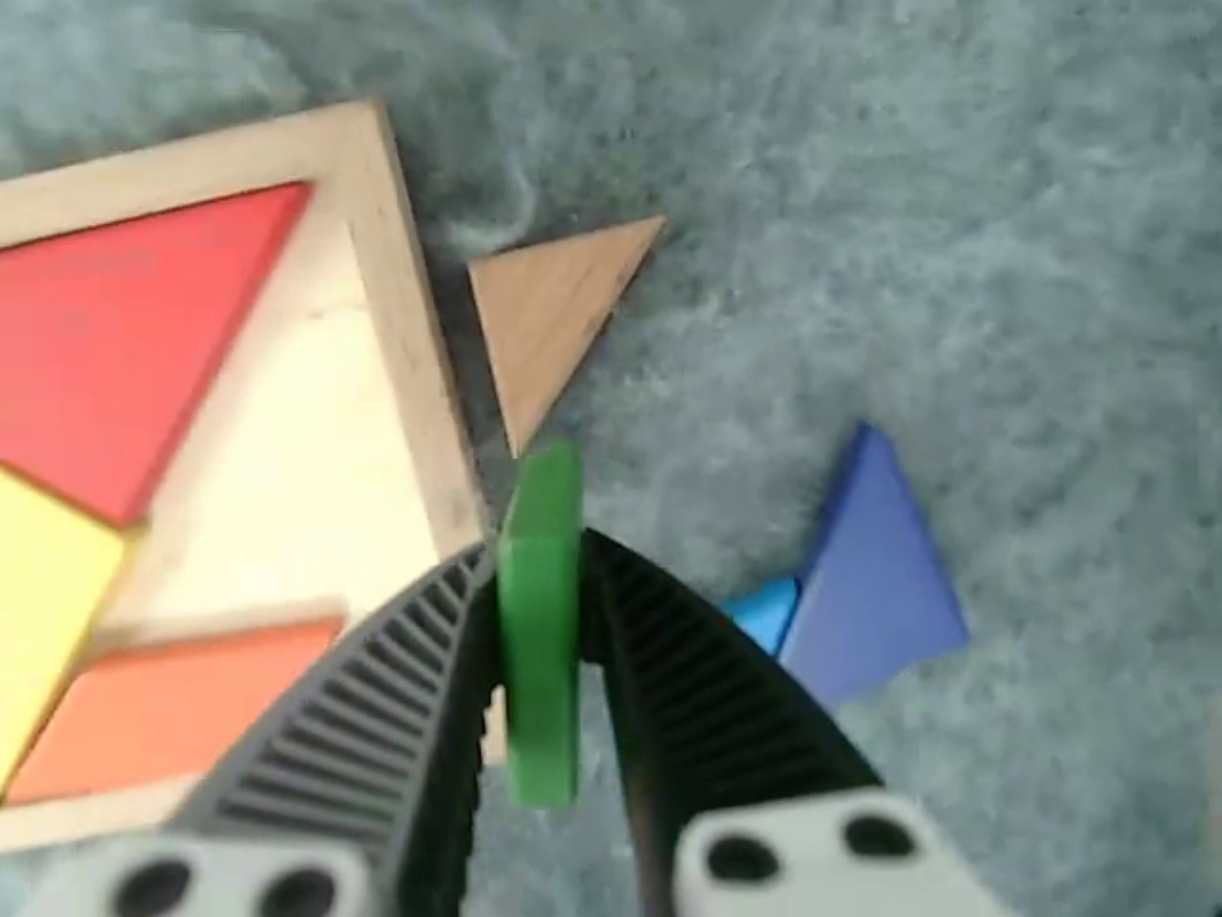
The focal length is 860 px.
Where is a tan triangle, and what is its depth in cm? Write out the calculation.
Location: (545, 297)
Endpoints: (471, 262), (593, 338)
Size in the image = sqrt((593 - 471)^2 + (338 - 262)^2) = 144 px
True size: about 2.4 cm
Depth = focal length * true size / size in the image = 860 * 2.4 / 144 = 14.3 cm
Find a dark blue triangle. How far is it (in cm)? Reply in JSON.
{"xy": [875, 612], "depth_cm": 16.3}
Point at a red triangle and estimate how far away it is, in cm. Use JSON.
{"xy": [121, 314], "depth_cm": 14.6}
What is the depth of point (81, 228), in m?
0.143
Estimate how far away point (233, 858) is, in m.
0.071
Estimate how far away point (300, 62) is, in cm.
14.4
